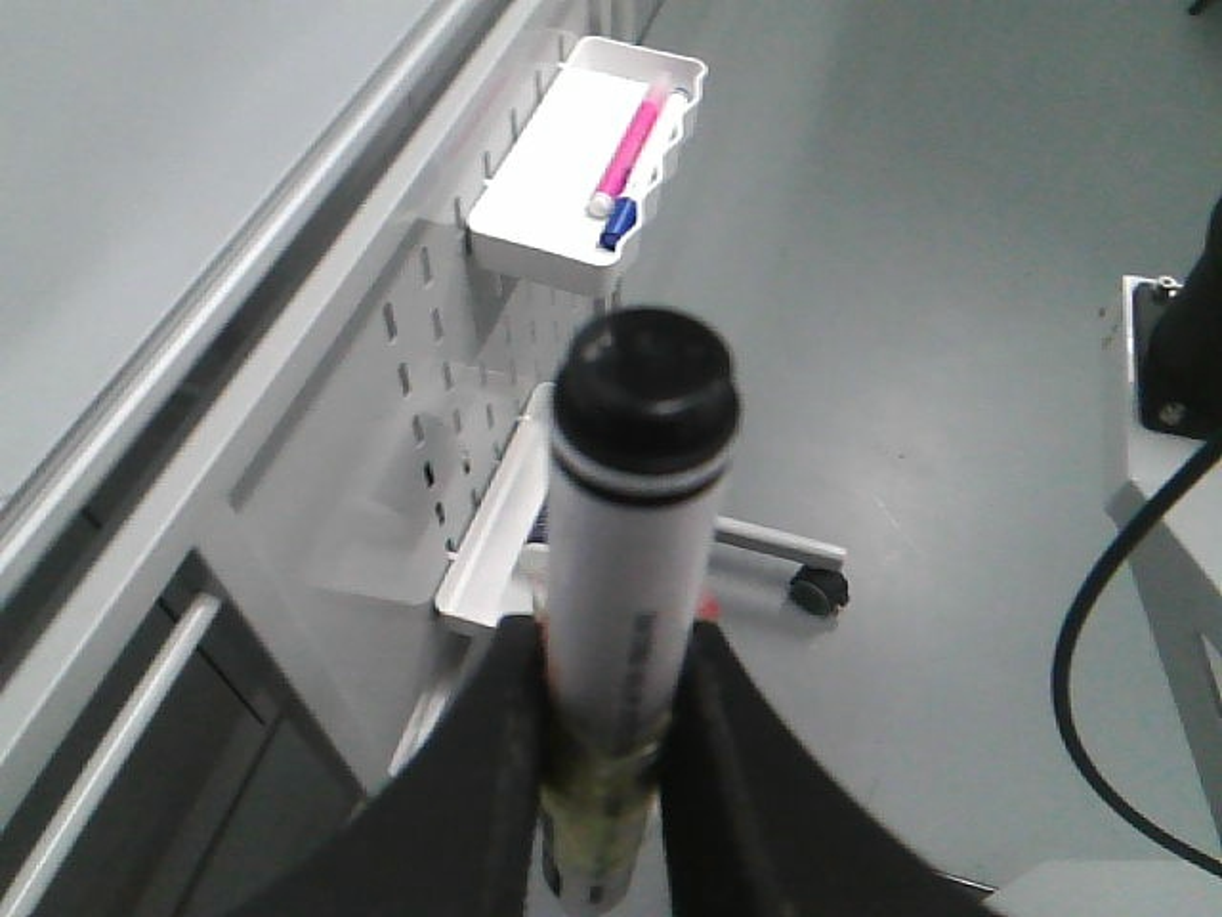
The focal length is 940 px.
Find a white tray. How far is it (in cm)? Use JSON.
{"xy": [583, 161], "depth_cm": 56.3}
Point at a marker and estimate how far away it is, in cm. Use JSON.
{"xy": [631, 537], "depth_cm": 7.5}
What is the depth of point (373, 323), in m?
0.428
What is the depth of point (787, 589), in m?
1.130
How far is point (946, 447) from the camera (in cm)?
125.9
